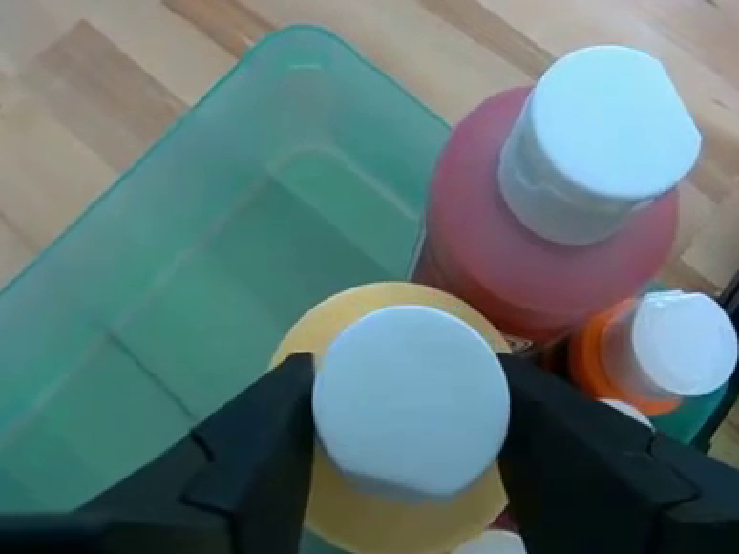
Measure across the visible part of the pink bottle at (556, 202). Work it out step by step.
Physical size: about 4.5 cm
Edge pixels: (496, 96), (613, 302)
Size in the image = sqrt((613 - 496)^2 + (302 - 96)^2) = 237 px
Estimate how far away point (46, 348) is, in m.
0.240
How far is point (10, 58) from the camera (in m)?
0.269
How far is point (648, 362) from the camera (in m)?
0.149
